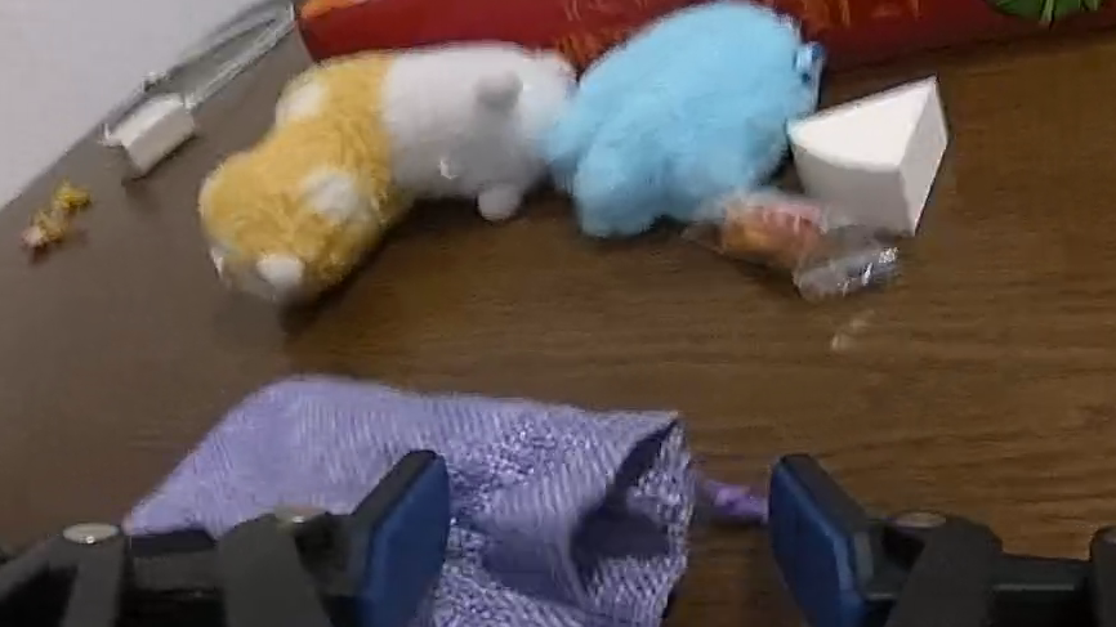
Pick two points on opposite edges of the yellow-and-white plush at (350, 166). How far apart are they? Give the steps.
True size ≈ 13.0 cm
Edges: (203, 226), (573, 77)
Apparent size = √((573 - 203)² + (226 - 77)²) = 399 px
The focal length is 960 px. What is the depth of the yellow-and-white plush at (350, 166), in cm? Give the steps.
Depth = focal length · true size / apparent size = 960 · 13.0 / 399 = 31.3 cm
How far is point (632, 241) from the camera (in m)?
0.271
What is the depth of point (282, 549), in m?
0.092
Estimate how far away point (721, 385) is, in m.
0.208
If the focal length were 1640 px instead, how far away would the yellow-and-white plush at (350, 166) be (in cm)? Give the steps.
Depth = focal length · true size / apparent size = 1640 · 13.0 / 399 = 53.4 cm
